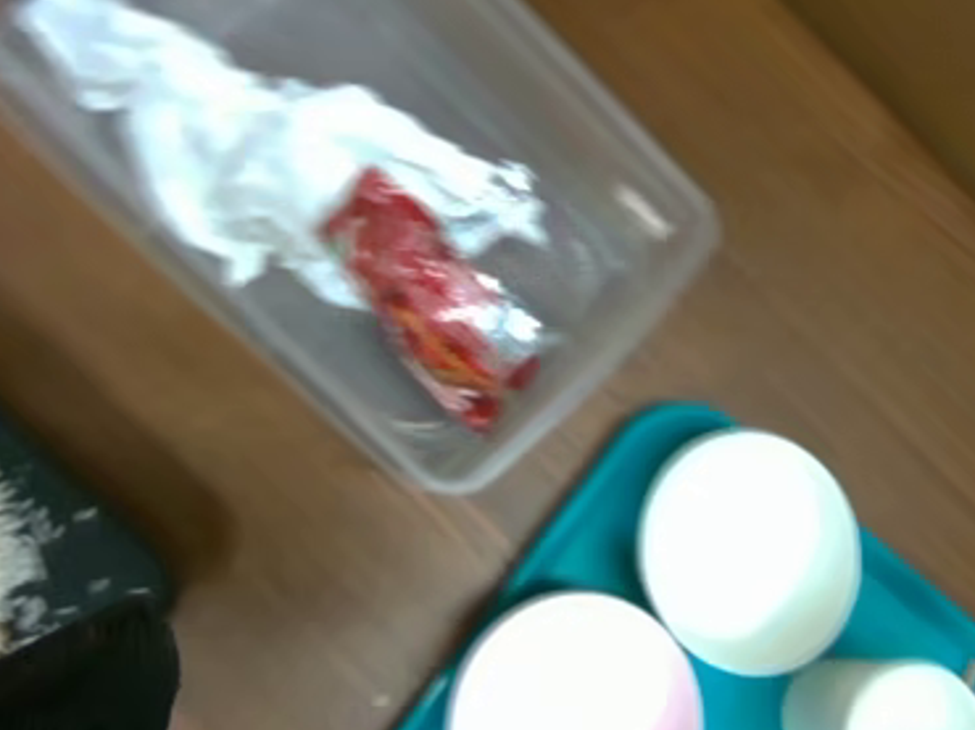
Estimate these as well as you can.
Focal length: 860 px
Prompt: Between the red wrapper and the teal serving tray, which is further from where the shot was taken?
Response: teal serving tray

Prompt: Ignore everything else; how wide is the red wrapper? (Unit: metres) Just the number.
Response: 0.051

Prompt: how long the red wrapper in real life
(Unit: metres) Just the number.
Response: 0.124

